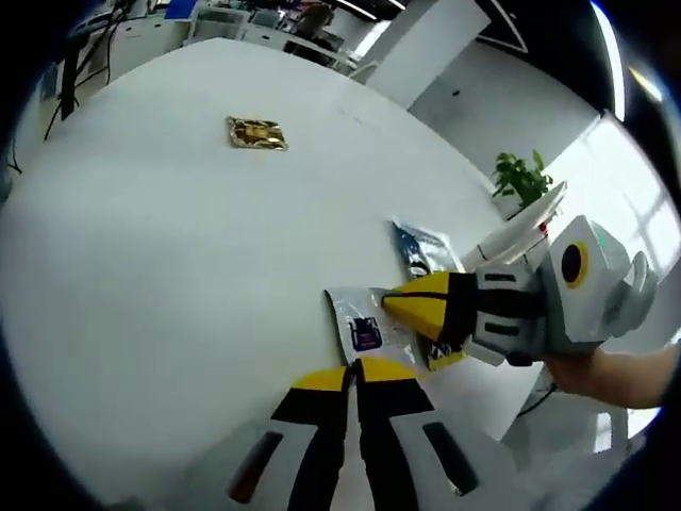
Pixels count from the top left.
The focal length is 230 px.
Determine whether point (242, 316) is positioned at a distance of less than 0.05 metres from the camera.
No.
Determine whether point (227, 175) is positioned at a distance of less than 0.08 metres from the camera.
No.
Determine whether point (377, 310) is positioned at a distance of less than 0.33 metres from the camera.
Yes.
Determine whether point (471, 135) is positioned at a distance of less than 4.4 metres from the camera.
Yes.
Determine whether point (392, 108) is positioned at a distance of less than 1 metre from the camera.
Yes.
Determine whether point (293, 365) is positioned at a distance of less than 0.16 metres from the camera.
Yes.
